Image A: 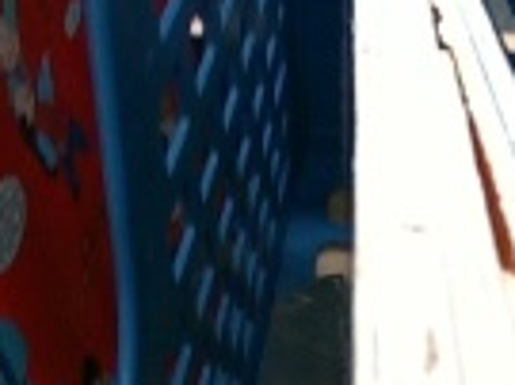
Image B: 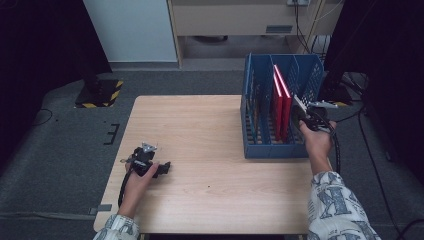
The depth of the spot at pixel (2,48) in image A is 13.7 cm.
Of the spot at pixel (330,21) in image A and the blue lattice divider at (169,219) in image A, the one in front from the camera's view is the blue lattice divider at (169,219) in image A.
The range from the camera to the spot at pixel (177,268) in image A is 13.2 cm.
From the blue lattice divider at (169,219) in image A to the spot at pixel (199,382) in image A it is 4.3 cm.
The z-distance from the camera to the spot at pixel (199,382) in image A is 15.3 cm.
